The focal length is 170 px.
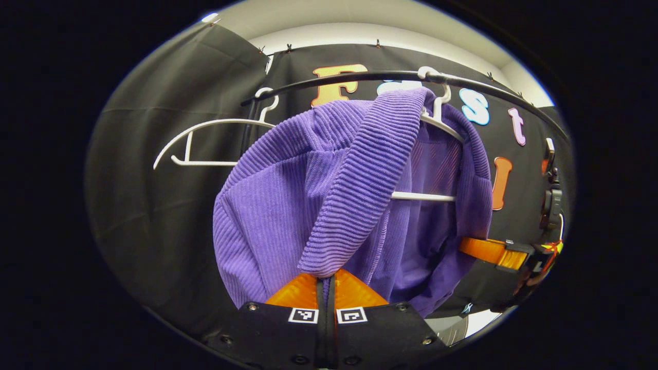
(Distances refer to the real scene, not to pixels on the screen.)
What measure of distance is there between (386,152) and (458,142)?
0.145m

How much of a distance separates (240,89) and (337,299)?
0.915 meters

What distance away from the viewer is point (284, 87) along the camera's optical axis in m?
0.242

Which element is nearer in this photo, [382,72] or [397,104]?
[397,104]

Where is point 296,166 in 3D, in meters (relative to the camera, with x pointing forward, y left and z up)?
(0.111, 0.022, 0.016)

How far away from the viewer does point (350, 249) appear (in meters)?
0.099

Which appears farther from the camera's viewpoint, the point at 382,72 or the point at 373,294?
the point at 382,72

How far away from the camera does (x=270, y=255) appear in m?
0.107

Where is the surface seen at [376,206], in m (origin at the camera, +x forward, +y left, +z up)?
(0.095, -0.028, -0.013)

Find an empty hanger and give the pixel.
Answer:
(205, 139)

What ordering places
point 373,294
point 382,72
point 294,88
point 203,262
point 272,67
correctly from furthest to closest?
point 272,67
point 203,262
point 294,88
point 382,72
point 373,294

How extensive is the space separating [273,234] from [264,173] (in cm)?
5.0

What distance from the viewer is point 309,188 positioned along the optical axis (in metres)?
0.109

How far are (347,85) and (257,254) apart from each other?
2.539 feet

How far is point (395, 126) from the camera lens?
3.61 inches

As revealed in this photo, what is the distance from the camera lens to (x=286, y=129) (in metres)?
0.104

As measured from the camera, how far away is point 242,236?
106mm

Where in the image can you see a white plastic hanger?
(437, 121)

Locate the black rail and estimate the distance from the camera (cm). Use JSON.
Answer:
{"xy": [360, 76], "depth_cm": 17.7}

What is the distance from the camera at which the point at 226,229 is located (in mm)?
103
